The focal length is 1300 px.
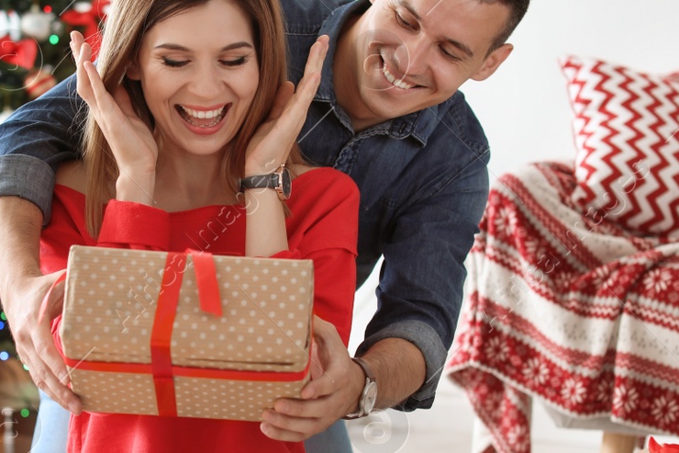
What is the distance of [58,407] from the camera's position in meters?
1.75

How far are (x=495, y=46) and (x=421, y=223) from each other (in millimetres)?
259

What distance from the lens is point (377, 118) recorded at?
5.85ft

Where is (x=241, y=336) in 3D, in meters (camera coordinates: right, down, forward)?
(-0.10, 0.11, 1.30)

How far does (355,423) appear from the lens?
3.69 metres

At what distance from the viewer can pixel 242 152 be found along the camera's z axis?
1.54m

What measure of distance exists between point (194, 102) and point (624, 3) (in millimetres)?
2183

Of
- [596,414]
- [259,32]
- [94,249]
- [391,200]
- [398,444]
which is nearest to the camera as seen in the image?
[94,249]

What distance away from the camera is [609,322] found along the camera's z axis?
244 centimetres

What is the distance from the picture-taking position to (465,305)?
2.91 m

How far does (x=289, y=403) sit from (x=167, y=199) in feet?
1.03

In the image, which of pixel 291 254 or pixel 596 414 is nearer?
pixel 291 254

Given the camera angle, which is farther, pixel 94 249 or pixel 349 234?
pixel 349 234

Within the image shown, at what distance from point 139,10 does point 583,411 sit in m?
1.32

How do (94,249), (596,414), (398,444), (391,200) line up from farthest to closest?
(398,444)
(596,414)
(391,200)
(94,249)

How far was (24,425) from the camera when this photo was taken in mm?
3144

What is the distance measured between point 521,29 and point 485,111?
0.24 meters

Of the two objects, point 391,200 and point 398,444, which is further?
point 398,444

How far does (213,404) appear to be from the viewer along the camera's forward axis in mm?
1381

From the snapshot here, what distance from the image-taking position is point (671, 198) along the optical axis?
2647 mm

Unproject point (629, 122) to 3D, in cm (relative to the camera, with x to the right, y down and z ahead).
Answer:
(58, -21, 269)

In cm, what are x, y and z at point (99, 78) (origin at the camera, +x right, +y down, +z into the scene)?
(-28, -17, 148)

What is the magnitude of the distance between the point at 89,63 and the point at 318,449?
0.64m
